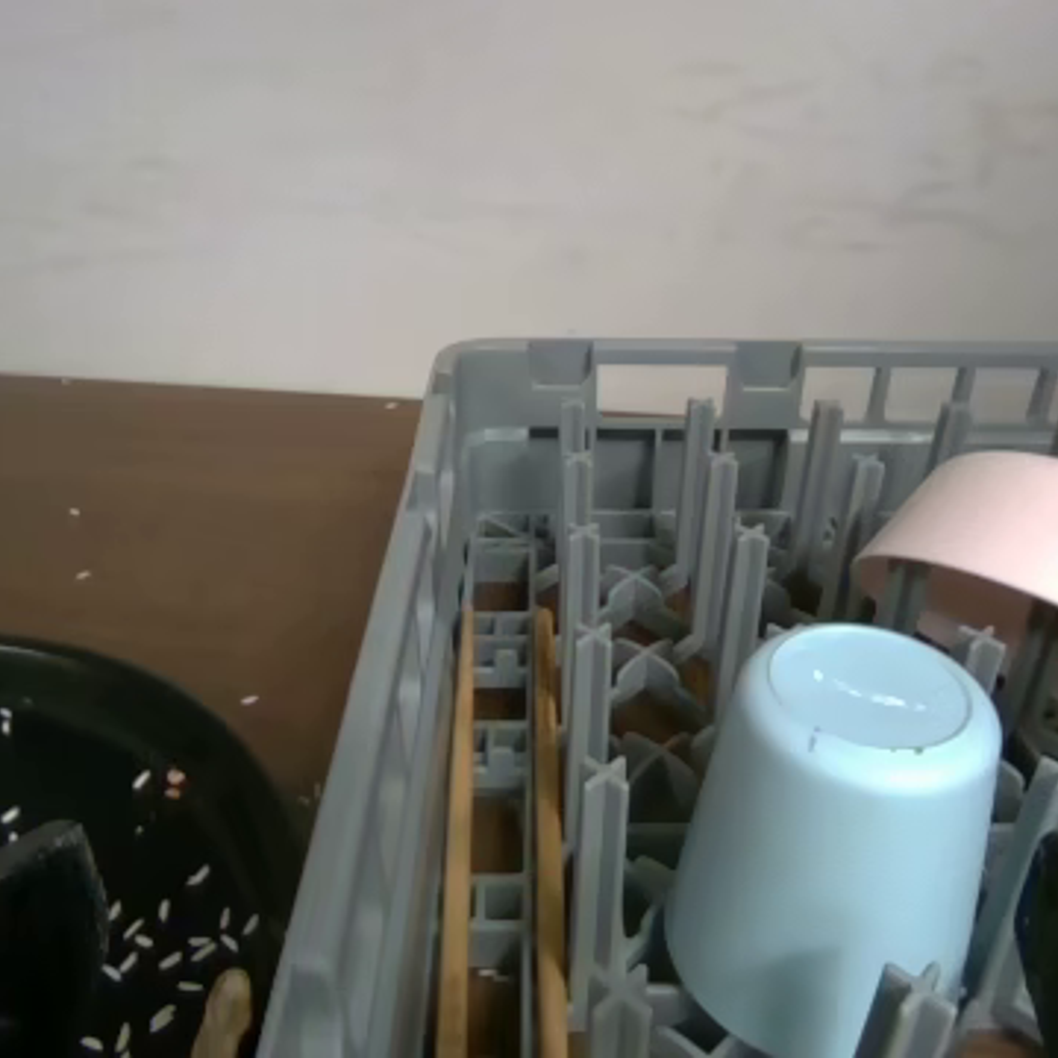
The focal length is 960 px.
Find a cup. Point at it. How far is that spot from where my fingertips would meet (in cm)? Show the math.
Where the fingertips would meet: pixel (544, 875), depth ≈ 9.5 cm
Cup: pixel (836, 809), depth ≈ 19.7 cm
Forward = object depth - fingertip depth = 19.7 - 9.5 = 10.2 cm
Right of the fingertips ≈ 6.0 cm
Down from the fingertips ≈ 2.4 cm
Straight-line distance = √(forward² + right² + down²) = √(10.2² + 6.0² + 2.4²) = 12.1 cm
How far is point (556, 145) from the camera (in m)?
0.571
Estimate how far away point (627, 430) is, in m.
0.475
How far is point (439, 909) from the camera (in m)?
0.279
